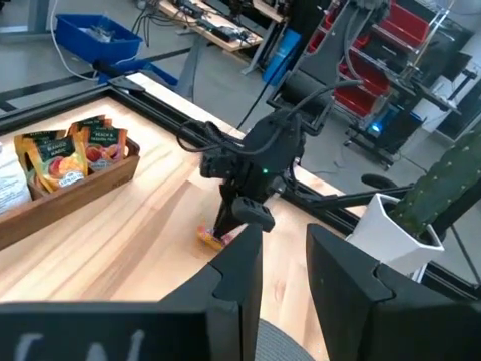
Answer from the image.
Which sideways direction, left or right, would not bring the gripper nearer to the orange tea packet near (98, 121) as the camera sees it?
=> Right
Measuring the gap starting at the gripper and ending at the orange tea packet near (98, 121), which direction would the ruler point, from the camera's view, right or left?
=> Left
